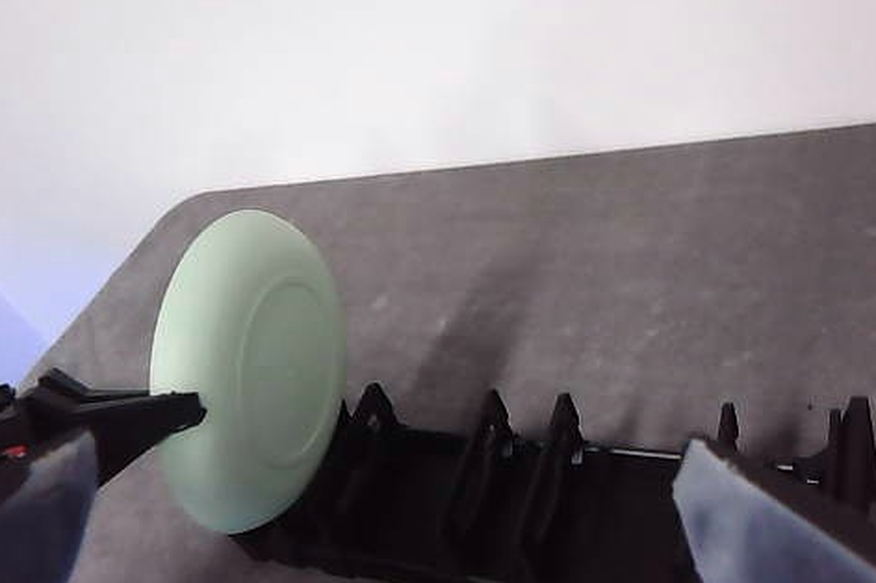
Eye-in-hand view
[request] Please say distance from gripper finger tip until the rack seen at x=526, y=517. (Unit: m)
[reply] 0.356m
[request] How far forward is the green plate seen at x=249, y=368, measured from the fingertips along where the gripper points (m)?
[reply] 0.311m
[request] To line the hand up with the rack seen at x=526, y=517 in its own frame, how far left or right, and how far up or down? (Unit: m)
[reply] 0.075m to the right, then 0.215m down
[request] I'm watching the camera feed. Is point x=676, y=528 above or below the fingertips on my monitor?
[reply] below
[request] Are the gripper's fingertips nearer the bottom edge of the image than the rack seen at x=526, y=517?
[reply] no
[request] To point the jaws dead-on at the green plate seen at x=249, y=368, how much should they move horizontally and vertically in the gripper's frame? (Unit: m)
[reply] 0.080m to the left, then 0.142m down
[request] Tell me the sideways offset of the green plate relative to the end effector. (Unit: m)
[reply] 0.080m to the left
